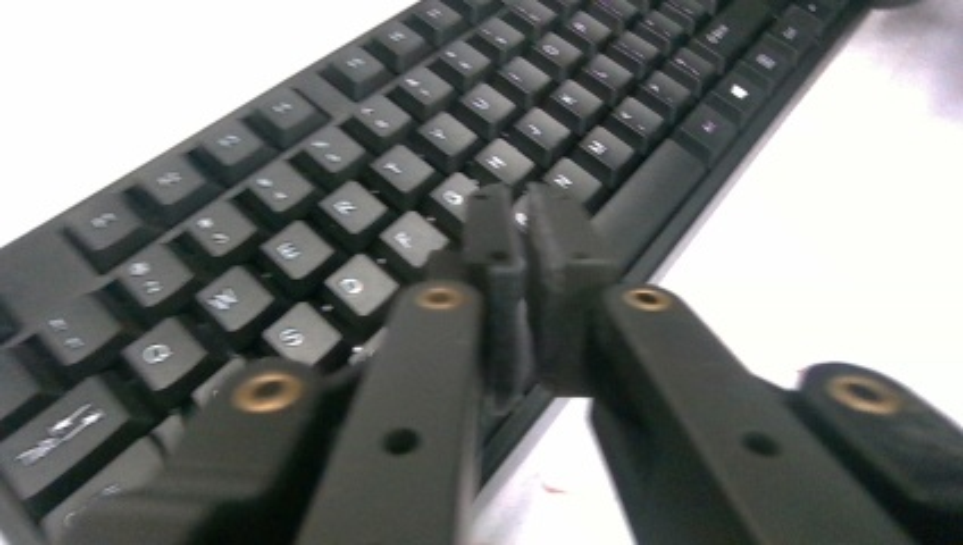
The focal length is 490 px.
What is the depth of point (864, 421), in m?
0.056
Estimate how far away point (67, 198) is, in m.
0.150
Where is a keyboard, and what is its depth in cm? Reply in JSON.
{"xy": [239, 255], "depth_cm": 12.7}
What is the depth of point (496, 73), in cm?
16.5
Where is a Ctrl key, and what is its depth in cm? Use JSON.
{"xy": [69, 441], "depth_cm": 10.1}
